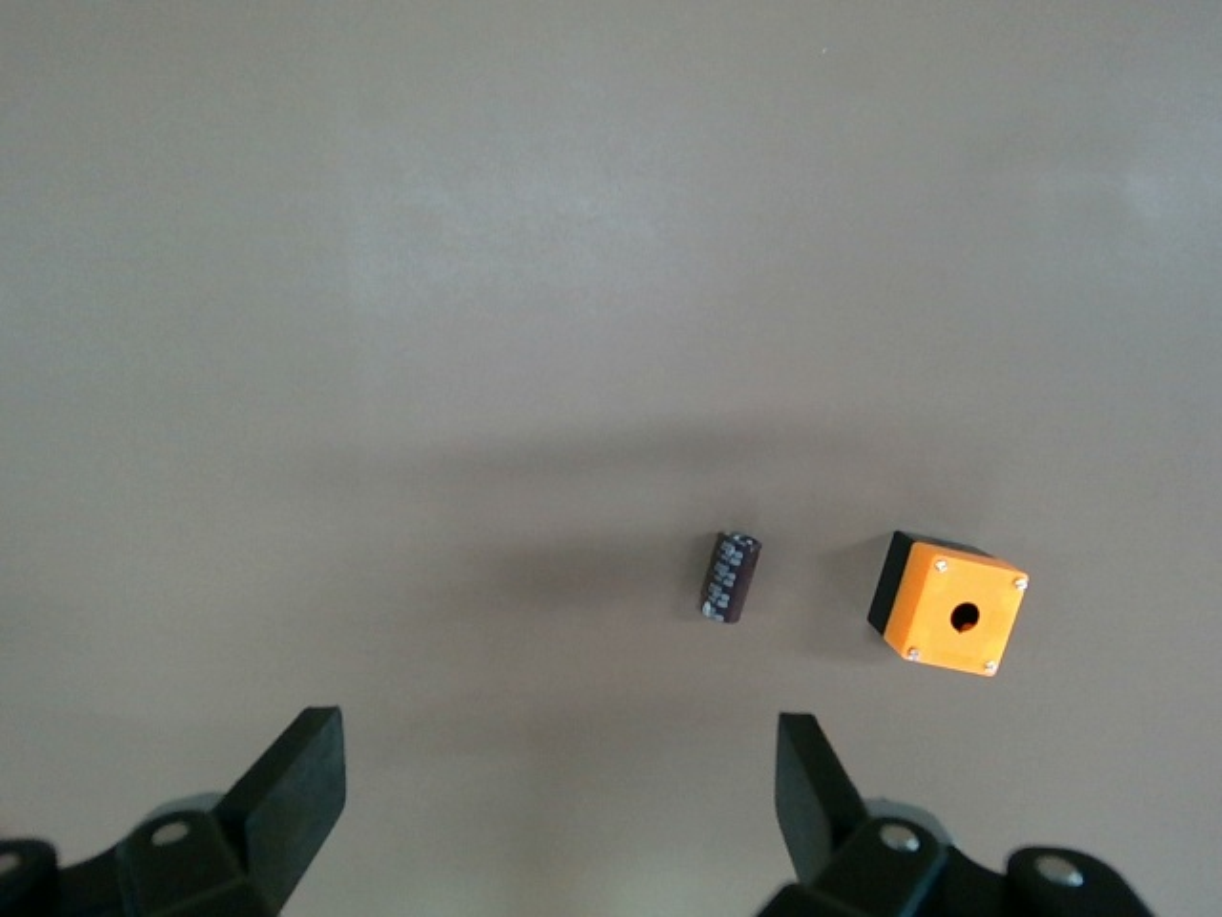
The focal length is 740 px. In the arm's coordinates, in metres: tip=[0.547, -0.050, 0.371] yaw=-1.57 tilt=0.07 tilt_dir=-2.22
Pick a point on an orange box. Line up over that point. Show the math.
Orange box: at (948, 606)
Spot straight below the gripper: (567, 462)
Gap right in the picture ~ 0.263 m
Gap up in the picture ~ -0.098 m
Picture right, in the arm's axes = (cos(yaw), sin(yaw)) = (cos(-1.57), sin(-1.57)) = (0.001, -1.000)
Picture up, in the arm's axes = (-sin(yaw), cos(yaw)) = (1.000, 0.001)
Move = gap right * picture right + gap up * picture up = 0.263 * (0.001, -1.000) + (-0.098) * (1.000, 0.001) = (-0.098, -0.263) m
Target = tip + move = (0.547, -0.050) + (-0.098, -0.263) = (0.449, -0.313) m
Length of the move = sqrt((-0.098)**2 + (-0.263)**2) = 0.281 m
Lined up already (within 0.02 m)? 0.281 >= 0.02, so no
